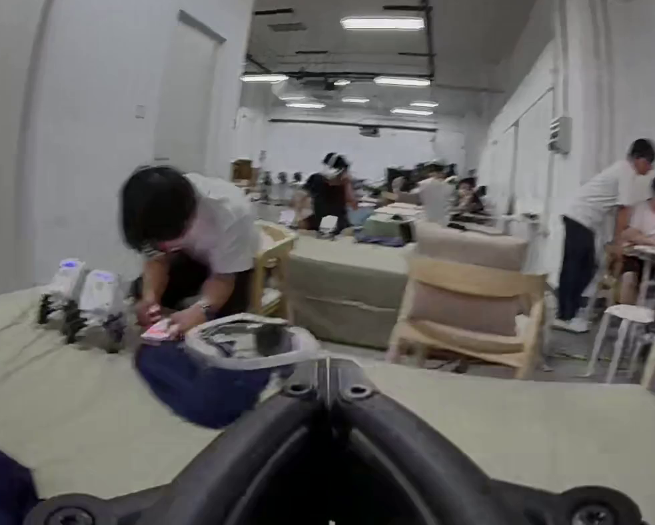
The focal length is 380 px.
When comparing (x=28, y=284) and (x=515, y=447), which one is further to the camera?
(x=28, y=284)

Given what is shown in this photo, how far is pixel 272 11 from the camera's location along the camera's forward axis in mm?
7811

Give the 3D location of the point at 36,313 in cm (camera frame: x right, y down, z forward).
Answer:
(-86.4, 18.8, 92.1)

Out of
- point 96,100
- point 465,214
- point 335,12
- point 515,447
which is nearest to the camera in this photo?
point 515,447

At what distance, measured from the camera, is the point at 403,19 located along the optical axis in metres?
4.76

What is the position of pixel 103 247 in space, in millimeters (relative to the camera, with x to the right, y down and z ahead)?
(-1586, -53, 2402)

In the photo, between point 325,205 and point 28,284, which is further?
point 325,205

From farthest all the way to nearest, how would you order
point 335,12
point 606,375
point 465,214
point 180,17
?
point 335,12 > point 465,214 > point 180,17 > point 606,375

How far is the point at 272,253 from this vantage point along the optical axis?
1339 mm

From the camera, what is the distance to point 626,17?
240.9 cm

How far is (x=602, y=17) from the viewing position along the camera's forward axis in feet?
8.23

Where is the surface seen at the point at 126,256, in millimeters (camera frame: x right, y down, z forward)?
(-1537, -2, 2656)

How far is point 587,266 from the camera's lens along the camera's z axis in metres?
2.40

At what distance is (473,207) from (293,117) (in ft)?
14.50

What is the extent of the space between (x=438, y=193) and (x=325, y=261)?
121.88 inches

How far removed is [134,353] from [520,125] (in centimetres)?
624.2

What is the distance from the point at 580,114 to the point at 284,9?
7.65 meters

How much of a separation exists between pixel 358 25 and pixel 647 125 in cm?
435.4

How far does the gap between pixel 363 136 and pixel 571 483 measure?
25.919 feet

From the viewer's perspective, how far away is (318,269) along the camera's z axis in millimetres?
2093

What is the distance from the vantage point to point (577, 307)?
249.4 centimetres

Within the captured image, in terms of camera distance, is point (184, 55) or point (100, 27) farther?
point (184, 55)

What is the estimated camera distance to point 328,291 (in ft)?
6.89
